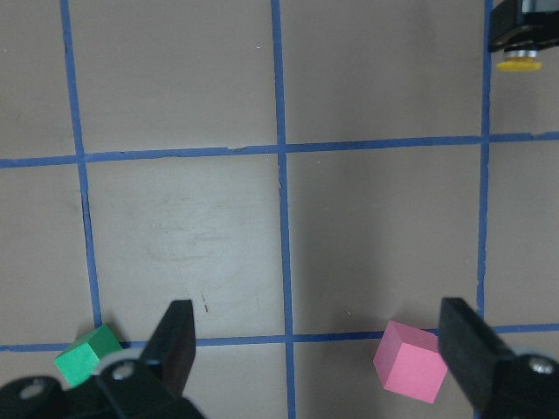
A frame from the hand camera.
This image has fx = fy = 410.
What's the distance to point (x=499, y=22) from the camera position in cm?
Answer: 32.2
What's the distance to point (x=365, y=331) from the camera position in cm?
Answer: 51.0
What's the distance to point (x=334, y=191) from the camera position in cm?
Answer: 48.5
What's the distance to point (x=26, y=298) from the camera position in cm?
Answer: 50.4
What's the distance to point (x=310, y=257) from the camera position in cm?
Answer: 49.7
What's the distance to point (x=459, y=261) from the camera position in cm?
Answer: 49.7
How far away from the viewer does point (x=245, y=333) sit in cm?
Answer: 51.0
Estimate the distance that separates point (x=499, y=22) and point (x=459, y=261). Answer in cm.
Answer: 27.9
